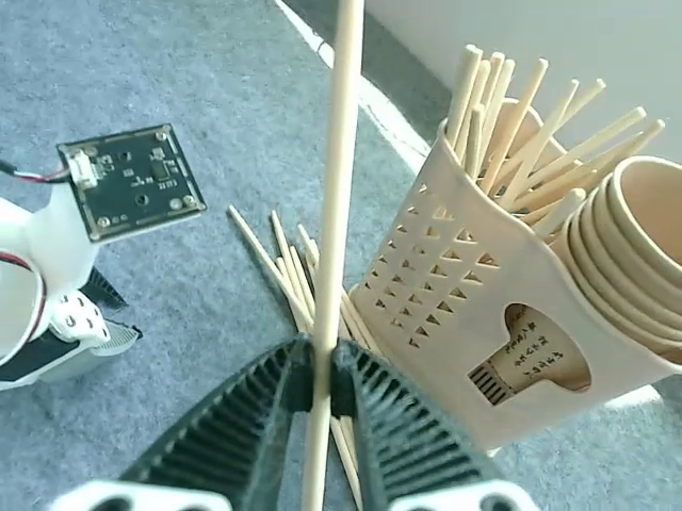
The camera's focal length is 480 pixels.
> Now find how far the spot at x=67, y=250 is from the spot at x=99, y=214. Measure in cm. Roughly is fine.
Approximately 2 cm
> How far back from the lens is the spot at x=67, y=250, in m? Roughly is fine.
Approximately 0.17 m
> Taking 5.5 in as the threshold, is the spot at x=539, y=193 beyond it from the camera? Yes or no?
Yes
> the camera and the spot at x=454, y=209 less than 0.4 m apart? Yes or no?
Yes
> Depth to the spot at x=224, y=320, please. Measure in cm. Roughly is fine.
Approximately 31 cm
